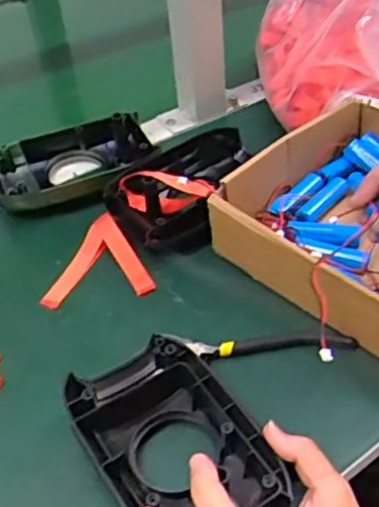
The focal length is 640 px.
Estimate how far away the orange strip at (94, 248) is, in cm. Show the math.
Edges: (40, 304), (130, 244)
Actual span ≈ 9.4 cm
Span in pixels = sqrt((130 - 40)^2 + (304 - 244)^2) = 108 px
Distance from the camera = focal length * actual span / span in pixels = 640 * 9.4 / 108 = 55.7 cm
